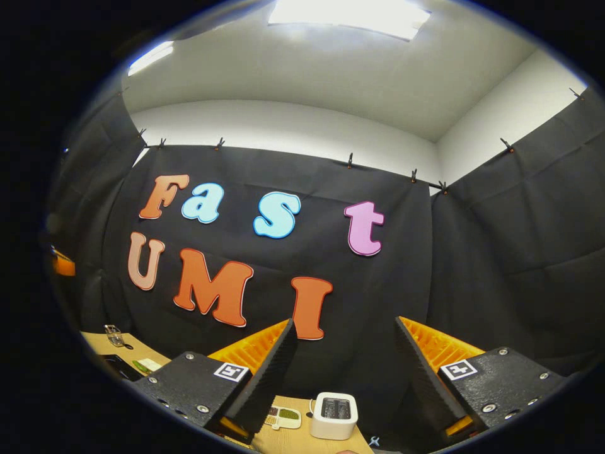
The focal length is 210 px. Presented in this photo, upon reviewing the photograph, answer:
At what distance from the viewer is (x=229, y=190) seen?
848mm

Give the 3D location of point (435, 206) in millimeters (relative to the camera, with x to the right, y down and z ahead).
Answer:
(695, -143, 939)

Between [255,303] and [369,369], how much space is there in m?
0.526

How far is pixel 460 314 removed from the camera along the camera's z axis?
1.863 ft

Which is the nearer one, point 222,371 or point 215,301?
point 222,371

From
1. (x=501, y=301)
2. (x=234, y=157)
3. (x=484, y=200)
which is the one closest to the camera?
(x=501, y=301)

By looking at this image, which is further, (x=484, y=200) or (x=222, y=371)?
(x=484, y=200)

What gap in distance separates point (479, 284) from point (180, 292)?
3.870ft

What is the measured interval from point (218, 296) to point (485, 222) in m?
1.137

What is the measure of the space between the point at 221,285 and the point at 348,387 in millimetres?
668

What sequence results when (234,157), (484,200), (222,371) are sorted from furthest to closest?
(234,157) > (484,200) > (222,371)

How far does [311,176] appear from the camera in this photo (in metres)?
0.905

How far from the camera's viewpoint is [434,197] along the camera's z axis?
0.973 m

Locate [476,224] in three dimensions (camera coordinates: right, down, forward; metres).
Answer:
(0.754, -0.038, 0.677)

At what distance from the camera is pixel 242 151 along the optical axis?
93.7 centimetres

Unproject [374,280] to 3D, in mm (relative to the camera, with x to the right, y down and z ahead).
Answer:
(270, 227, 731)

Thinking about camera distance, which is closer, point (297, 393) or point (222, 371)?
point (222, 371)

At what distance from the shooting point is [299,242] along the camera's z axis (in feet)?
2.545

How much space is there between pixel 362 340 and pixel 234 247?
2.049ft

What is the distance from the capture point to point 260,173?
0.894 meters

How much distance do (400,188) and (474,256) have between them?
506mm

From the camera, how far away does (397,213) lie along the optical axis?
2.816 ft

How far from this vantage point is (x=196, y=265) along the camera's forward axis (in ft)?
2.360
